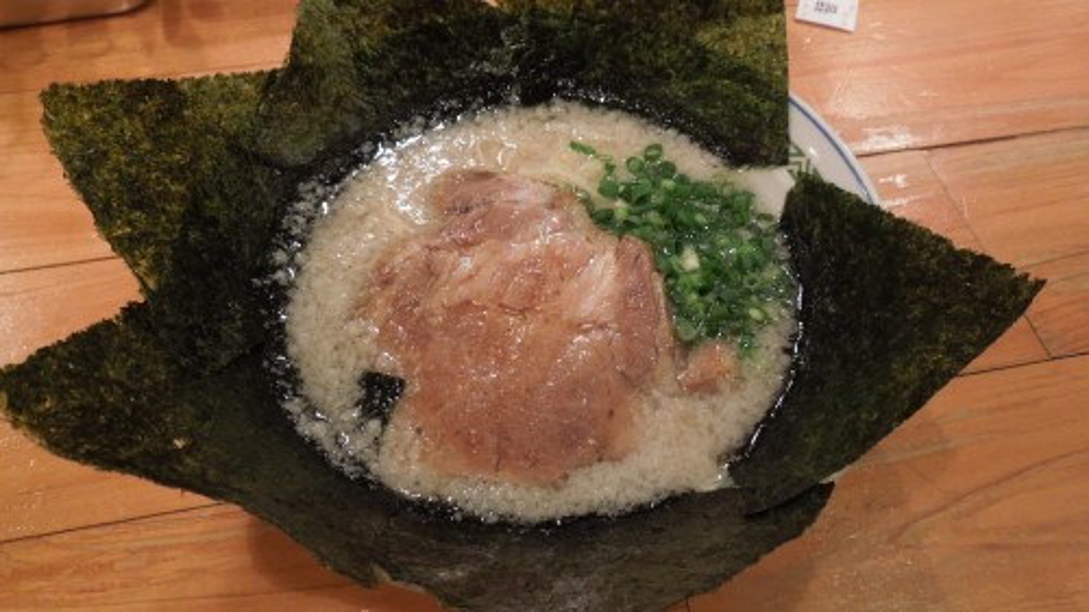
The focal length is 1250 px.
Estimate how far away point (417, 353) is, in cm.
39.6
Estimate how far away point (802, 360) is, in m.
0.407
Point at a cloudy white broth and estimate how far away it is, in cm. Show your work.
Pixel: (512, 325)
Opposite edges: (308, 238), (752, 425)
Apparent size = sqrt((752 - 308)**2 + (425 - 238)**2) = 482 px
Actual size ~ 15.3 cm
Depth = focal length * actual size / apparent size = 1250 * 15.3 / 482 = 39.7 cm
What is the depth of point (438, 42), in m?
0.459
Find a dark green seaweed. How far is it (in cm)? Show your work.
Pixel: (870, 332)
Opposite edges: (765, 506), (931, 236)
Apparent size = sqrt((931 - 765)**2 + (506 - 236)**2) = 317 px
Actual size ~ 9.5 cm
Depth = focal length * actual size / apparent size = 1250 * 9.5 / 317 = 37.5 cm
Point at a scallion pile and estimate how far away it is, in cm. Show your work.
Pixel: (695, 245)
Opposite edges: (571, 142), (772, 319)
Apparent size = sqrt((772 - 571)**2 + (319 - 142)**2) = 268 px
Actual size ~ 9.0 cm
Depth = focal length * actual size / apparent size = 1250 * 9.0 / 268 = 42.0 cm
